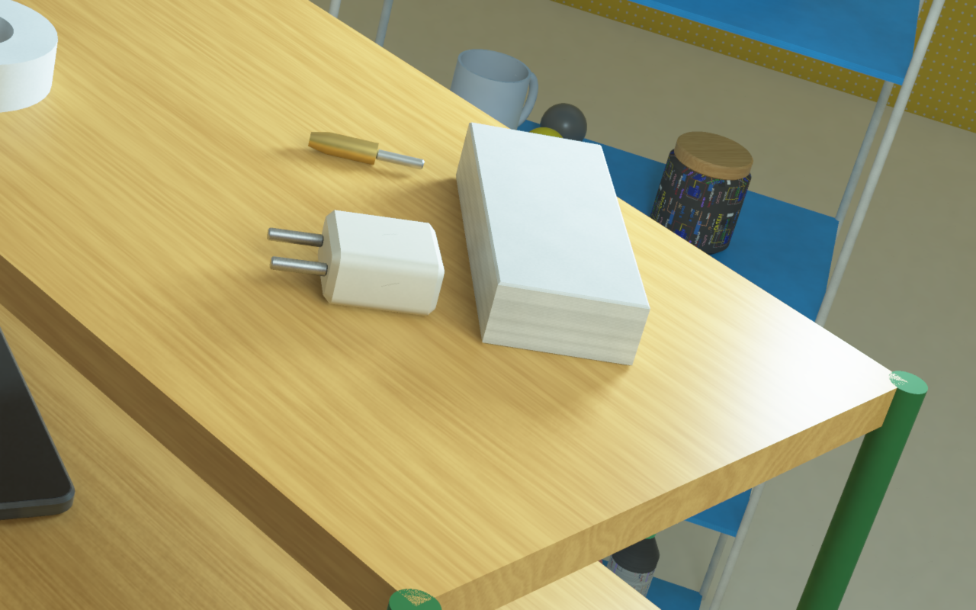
the plug at x=358, y=149 z-depth (mm) ... 741
sensor-to-box at x=548, y=247 distance (mm) ... 670
the plug at x=358, y=149 → the box at x=548, y=247 length (mm) ... 105
the spot at pixel x=101, y=575 depth (from camera) (mm) ... 742
viewer distance to the spot at pixel x=427, y=20 (mm) ... 3901
est. distance the spot at pixel x=615, y=6 to the spot at pixel x=534, y=466 (mm) ... 3600
closer to camera (the spot at pixel x=175, y=585 vs the spot at pixel x=615, y=6) ... spot at pixel x=175, y=585
